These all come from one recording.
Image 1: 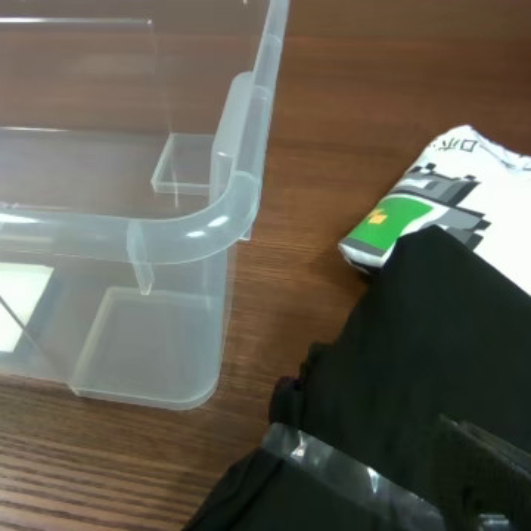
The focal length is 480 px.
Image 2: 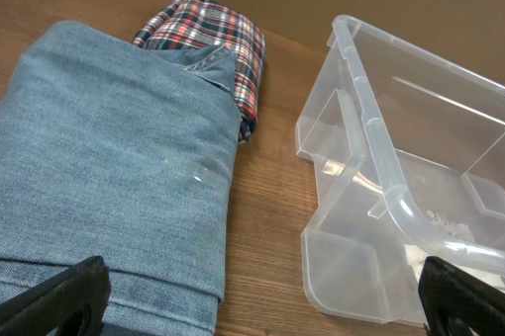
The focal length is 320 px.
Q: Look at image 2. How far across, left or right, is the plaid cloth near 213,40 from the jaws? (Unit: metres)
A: It's 0.062m to the left.
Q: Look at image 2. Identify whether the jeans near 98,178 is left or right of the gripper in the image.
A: Pretty sure it's left.
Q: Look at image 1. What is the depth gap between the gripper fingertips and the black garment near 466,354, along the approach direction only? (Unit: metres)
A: The black garment near 466,354 is 0.082m ahead.
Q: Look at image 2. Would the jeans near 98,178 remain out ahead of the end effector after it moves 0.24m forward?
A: no
